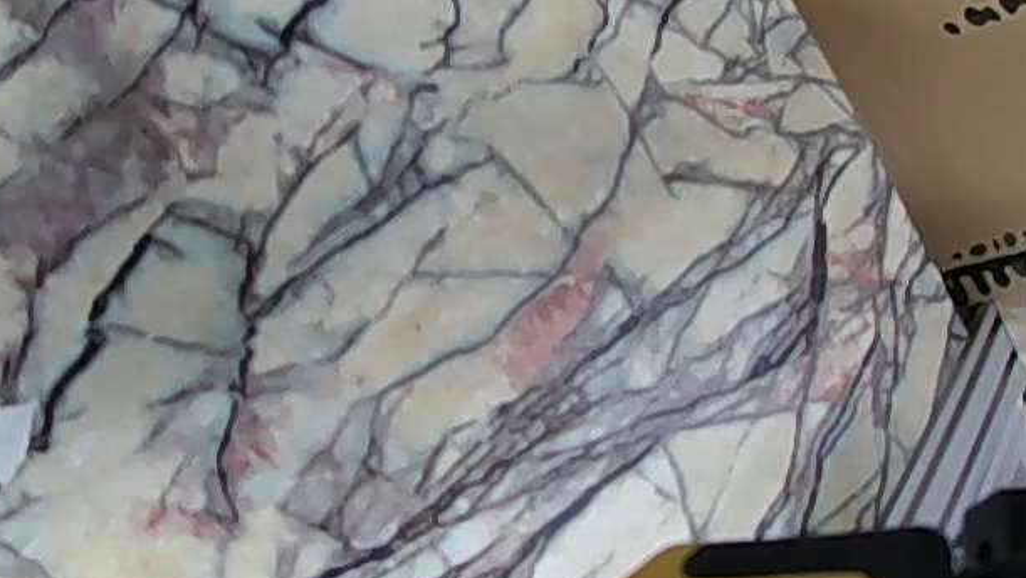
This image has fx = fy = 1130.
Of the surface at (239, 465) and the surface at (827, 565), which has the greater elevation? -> surface at (827, 565)
